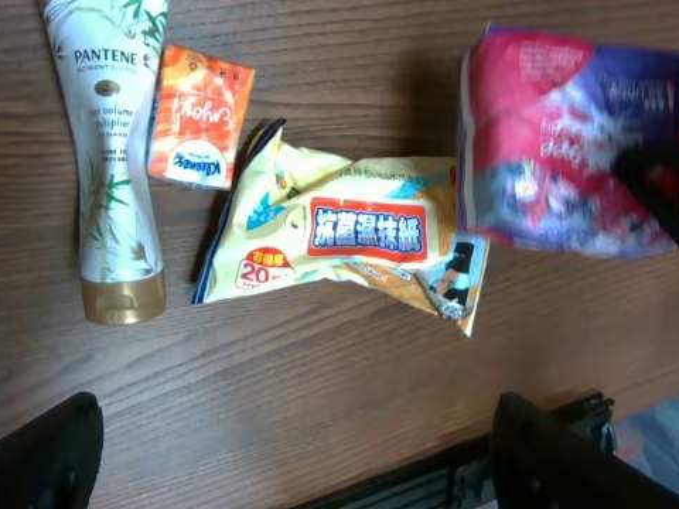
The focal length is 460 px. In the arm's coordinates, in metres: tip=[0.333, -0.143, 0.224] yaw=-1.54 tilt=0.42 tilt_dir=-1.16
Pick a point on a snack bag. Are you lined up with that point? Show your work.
Snack bag: at (567, 99)
Going straight down, the gripper lands at: (158, 218)
Gap right in the image ~ 0.221 m
Gap up in the image ~ 0.069 m
Image right, in the arm's axes = (cos(yaw), sin(yaw)) = (cos(-1.54), sin(-1.54)) = (0.031, -1.000)
Image up, in the arm's axes = (-sin(yaw), cos(yaw)) = (1.000, 0.031)
Move = gap right * image right + gap up * image up = 0.221 * (0.031, -1.000) + 0.069 * (1.000, 0.031) = (0.076, -0.219) m
Goal = tip + move = (0.333, -0.143) + (0.076, -0.219) = (0.409, -0.362) m
Distance to move = sqrt(0.076**2 + (-0.219)**2) = 0.232 m
Lined up (within 0.02 m)? 0.232 >= 0.02, so no
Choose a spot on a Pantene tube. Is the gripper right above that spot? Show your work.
Pantene tube: at (106, 33)
Going straight down, the gripper lands at: (158, 218)
Gap right in the image ~ -0.019 m
Gap up in the image ~ 0.098 m
Image right, in the arm's axes = (cos(yaw), sin(yaw)) = (cos(-1.54), sin(-1.54)) = (0.031, -1.000)
Image up, in the arm's axes = (-sin(yaw), cos(yaw)) = (1.000, 0.031)
Move = gap right * image right + gap up * image up = -0.019 * (0.031, -1.000) + 0.098 * (1.000, 0.031) = (0.097, 0.022) m
Goal = tip + move = (0.333, -0.143) + (0.097, 0.022) = (0.430, -0.121) m
Distance to move = sqrt(0.097**2 + 0.022**2) = 0.099 m
Lined up (within 0.02 m)? 0.099 >= 0.02, so no
